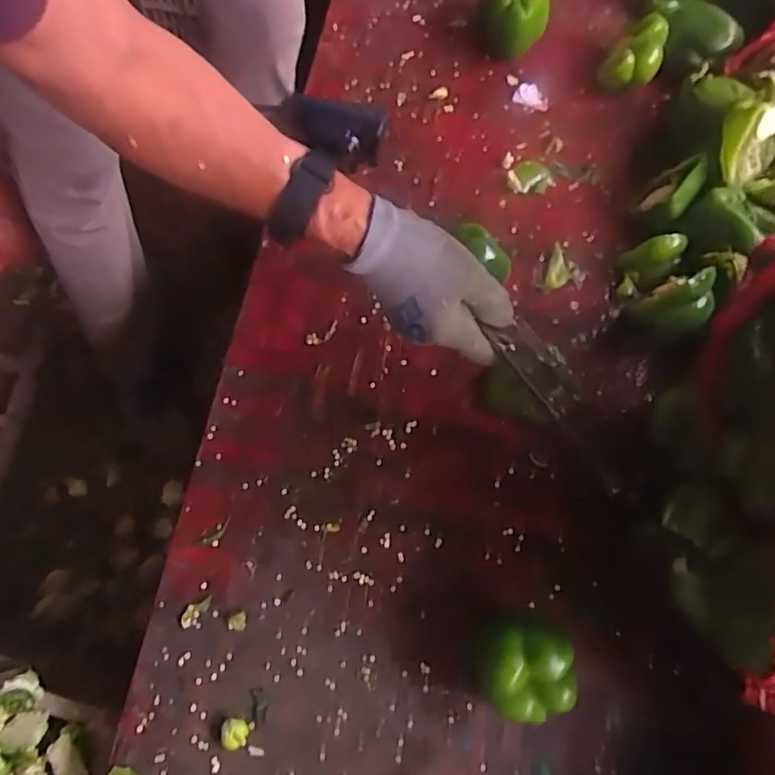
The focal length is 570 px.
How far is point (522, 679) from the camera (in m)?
0.40
